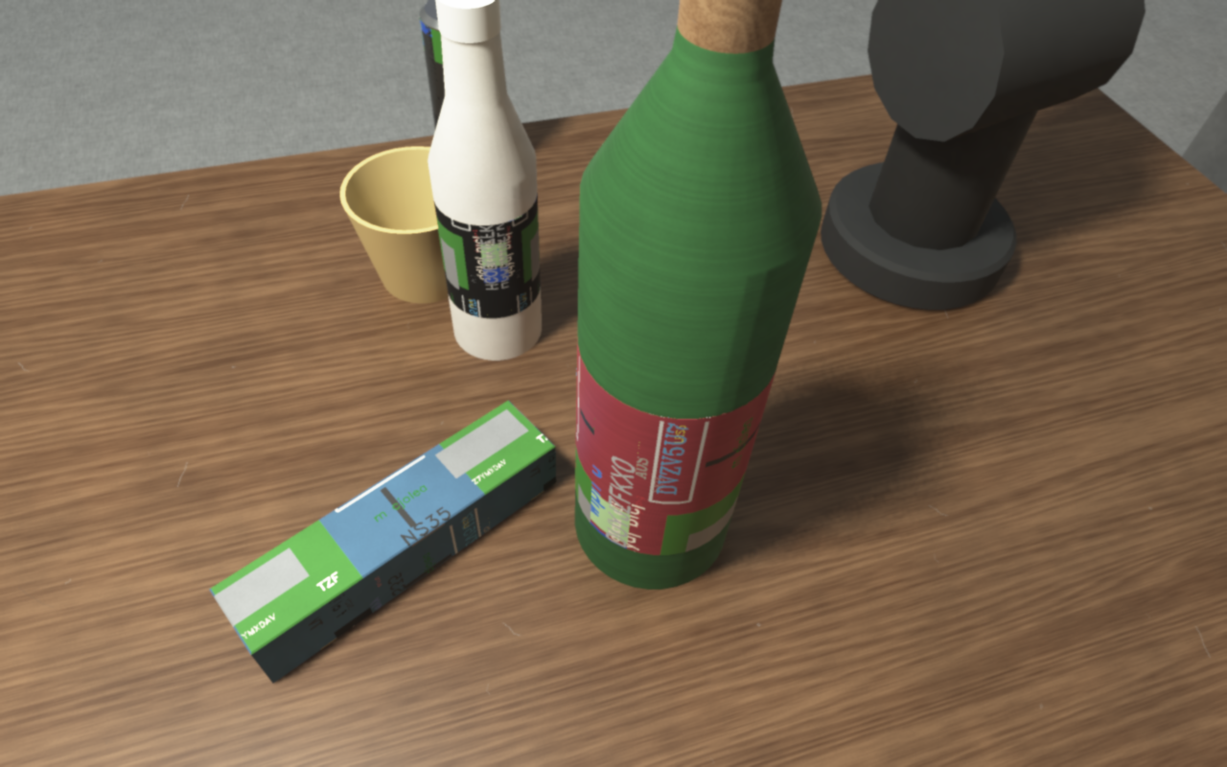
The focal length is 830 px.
1. Quick one: the cup at (398, 205) or the bottle at (686, 294), which is farther out from the camera?
the cup
2. Which lies at the greater depth: the spot at pixel (256, 545) or the spot at pixel (1031, 290)?
the spot at pixel (1031, 290)
3. Which object, the box at (384, 540) or the spot at pixel (626, 431), has more distance to the camera?
the box at (384, 540)
